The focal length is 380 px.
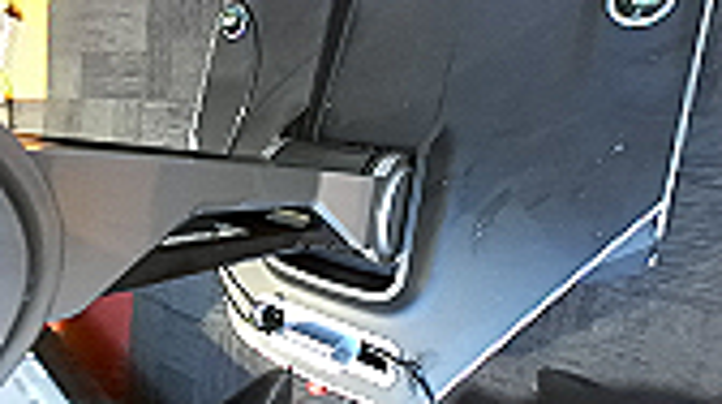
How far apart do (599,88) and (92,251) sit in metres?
0.467

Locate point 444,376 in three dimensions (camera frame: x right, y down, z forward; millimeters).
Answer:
(111, 202, 443)

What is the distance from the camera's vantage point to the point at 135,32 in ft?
3.666

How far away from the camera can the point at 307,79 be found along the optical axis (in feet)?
1.867

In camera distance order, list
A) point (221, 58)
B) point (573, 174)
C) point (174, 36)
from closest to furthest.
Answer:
point (573, 174), point (221, 58), point (174, 36)

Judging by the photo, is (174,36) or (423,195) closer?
(423,195)

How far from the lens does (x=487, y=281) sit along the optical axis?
428 mm

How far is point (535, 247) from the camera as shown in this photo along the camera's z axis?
16.17 inches

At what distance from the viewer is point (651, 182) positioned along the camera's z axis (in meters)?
0.371

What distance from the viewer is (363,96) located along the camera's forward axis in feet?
1.822

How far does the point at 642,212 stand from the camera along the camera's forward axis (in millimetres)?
372

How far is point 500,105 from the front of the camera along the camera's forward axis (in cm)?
44.1

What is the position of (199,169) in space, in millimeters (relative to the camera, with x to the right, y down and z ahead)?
(-86, -20, 215)

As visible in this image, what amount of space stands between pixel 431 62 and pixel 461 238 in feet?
0.817

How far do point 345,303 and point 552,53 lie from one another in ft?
1.275

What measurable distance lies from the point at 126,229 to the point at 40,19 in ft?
5.456

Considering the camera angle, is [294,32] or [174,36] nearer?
[294,32]

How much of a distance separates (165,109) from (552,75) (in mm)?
1014

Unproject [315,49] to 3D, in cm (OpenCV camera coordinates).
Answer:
(-5.3, -23.7, 56.9)

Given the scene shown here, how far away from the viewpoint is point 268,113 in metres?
0.596

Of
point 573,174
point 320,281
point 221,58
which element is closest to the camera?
point 573,174

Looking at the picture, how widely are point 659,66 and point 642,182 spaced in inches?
4.64

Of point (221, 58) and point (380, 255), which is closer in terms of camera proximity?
point (380, 255)
